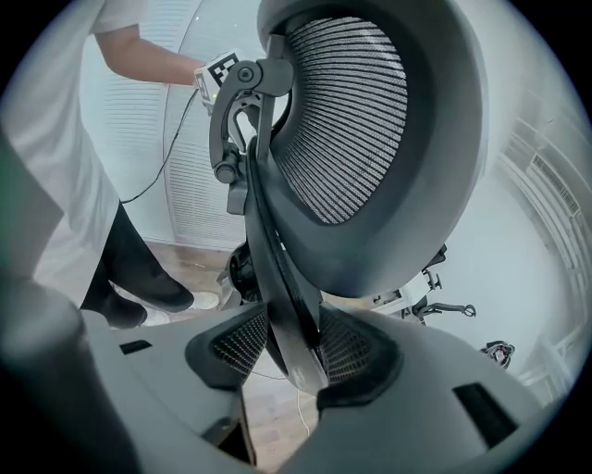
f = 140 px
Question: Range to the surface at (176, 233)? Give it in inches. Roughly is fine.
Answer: That's 38 in.

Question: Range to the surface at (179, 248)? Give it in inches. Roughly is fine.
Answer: That's 41 in.

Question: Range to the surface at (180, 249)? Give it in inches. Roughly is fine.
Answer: That's 41 in.

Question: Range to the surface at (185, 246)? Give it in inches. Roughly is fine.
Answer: That's 43 in.

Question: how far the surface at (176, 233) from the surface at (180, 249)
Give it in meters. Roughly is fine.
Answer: About 0.18 m, straight-line.

